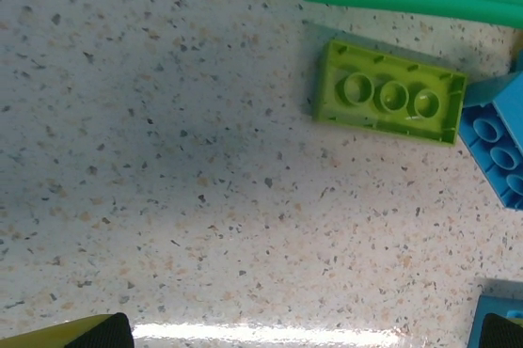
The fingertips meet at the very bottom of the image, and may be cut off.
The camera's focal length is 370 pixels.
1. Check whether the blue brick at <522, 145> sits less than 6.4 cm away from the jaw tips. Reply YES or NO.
NO.
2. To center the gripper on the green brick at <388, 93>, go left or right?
right
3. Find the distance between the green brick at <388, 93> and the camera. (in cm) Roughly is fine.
15
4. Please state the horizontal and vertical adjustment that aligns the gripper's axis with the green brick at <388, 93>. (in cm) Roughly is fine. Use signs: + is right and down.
[3, -4]
